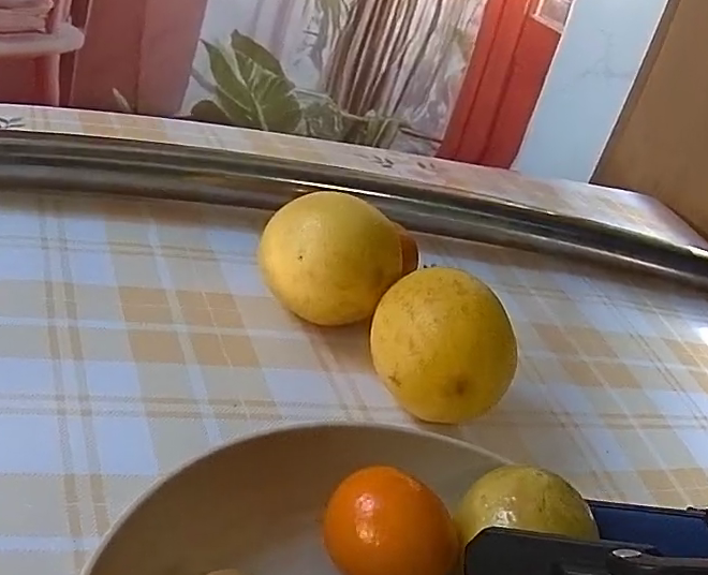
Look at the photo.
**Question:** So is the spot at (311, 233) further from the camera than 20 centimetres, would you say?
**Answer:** Yep.

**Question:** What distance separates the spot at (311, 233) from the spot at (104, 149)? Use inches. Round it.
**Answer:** Approximately 4 inches.

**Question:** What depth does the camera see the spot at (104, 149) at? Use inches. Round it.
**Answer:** Approximately 14 inches.

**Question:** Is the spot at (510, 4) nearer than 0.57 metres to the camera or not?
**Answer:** Nope.

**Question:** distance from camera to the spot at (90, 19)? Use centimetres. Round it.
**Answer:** Approximately 70 centimetres.

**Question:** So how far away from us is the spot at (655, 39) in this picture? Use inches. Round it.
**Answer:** Approximately 28 inches.

